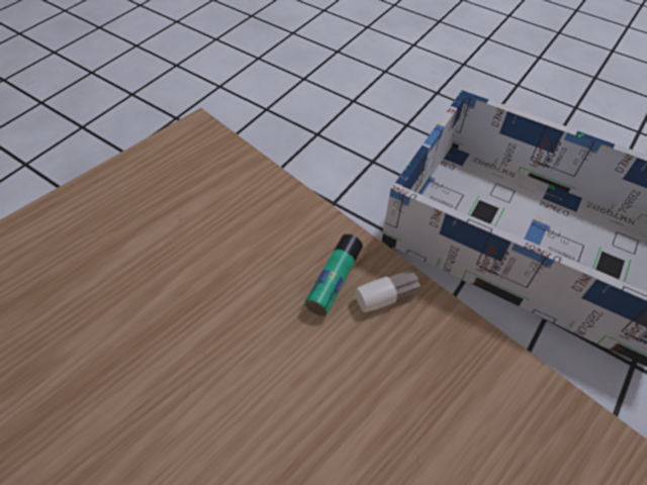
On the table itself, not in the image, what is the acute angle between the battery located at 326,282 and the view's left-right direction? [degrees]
65
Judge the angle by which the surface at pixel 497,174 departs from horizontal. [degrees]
0
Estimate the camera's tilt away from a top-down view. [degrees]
37
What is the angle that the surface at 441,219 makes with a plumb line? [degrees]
0
